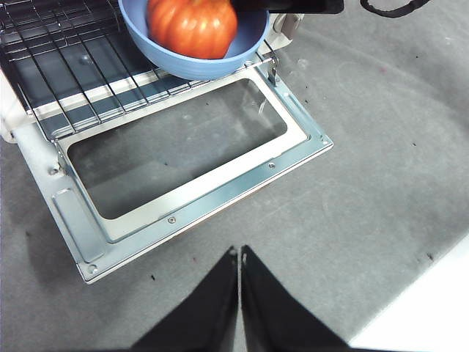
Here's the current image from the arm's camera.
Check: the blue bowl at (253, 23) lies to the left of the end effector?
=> no
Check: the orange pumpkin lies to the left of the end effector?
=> yes
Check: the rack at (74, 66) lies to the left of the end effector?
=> yes
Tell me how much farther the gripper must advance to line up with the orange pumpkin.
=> roughly 204 mm
